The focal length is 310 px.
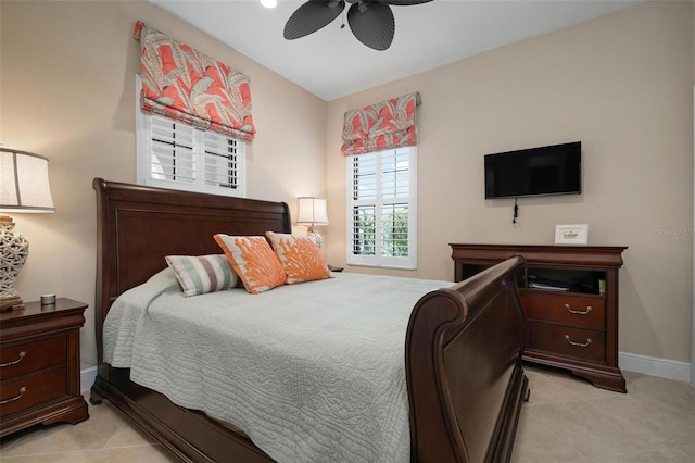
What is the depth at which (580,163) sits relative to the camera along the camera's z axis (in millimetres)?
2568

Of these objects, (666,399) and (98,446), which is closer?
(98,446)

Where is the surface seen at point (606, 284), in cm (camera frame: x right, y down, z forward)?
(185, 38, 219)

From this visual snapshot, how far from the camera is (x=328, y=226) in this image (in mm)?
4152

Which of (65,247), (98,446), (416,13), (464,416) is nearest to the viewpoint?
(464,416)

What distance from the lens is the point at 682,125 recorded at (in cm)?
227

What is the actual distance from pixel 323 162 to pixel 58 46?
8.72ft

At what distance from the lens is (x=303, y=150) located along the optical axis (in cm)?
381

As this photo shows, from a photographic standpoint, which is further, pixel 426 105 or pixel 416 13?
pixel 426 105

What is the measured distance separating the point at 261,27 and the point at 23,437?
10.6 feet

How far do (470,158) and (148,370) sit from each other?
123 inches

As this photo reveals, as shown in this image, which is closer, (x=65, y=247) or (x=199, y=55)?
(x=65, y=247)

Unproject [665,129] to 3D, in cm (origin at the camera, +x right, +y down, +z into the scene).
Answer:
(240, -77, 232)

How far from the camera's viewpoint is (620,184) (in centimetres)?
248

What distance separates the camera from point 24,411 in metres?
1.57

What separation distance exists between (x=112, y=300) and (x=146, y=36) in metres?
1.91

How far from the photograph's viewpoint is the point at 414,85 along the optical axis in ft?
11.4

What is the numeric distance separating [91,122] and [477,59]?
3.37 meters

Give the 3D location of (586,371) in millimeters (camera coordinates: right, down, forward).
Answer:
(1727, 1007, 2215)

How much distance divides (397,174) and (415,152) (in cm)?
31

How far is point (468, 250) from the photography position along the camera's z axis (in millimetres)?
2746

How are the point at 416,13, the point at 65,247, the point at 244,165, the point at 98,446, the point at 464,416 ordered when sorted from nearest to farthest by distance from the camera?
the point at 464,416 < the point at 98,446 < the point at 65,247 < the point at 416,13 < the point at 244,165

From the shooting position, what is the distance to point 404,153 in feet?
11.7
